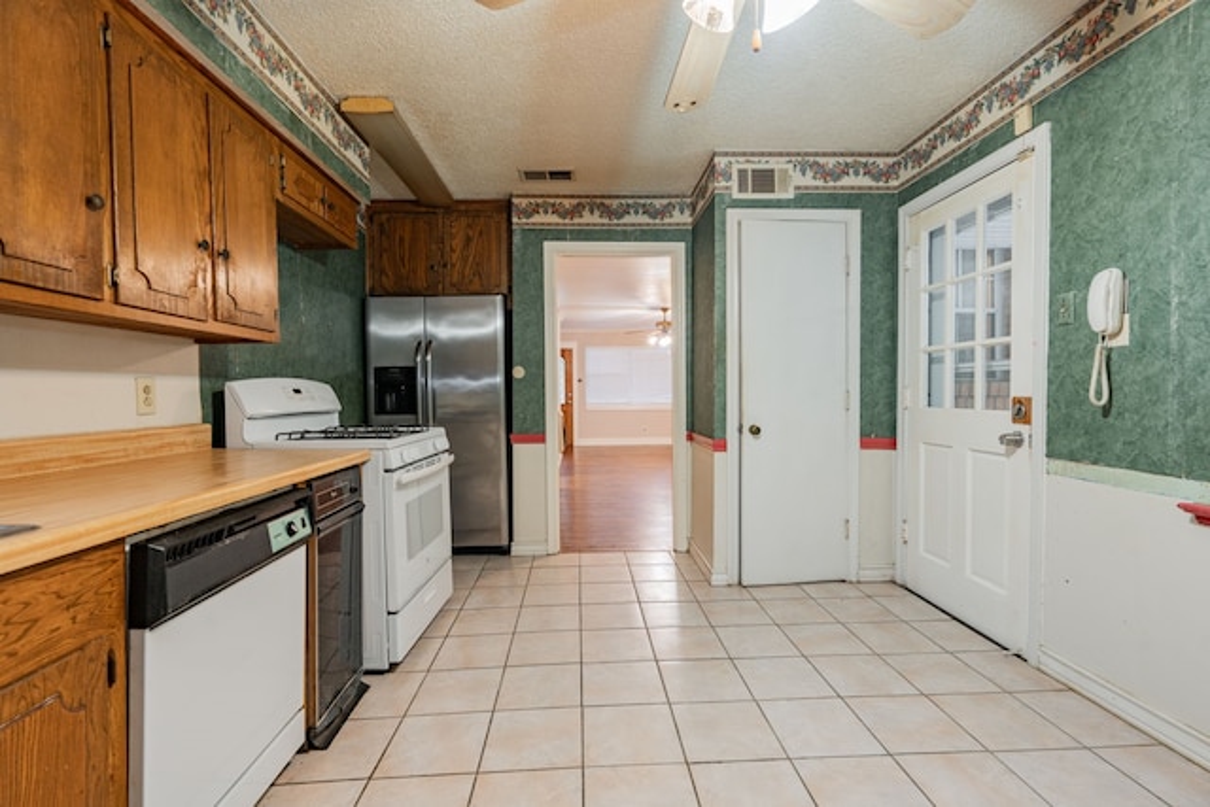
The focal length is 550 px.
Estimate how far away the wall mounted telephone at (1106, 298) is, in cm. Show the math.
Edge pixels: (1107, 267), (1107, 338)
Actual size parallel to the image plane ~ 23.1 cm
Apparent size = 338 - 267 = 71 px
Distance from the camera = focal length * actual size / apparent size = 550 * 23.1 / 71 = 178.9 cm
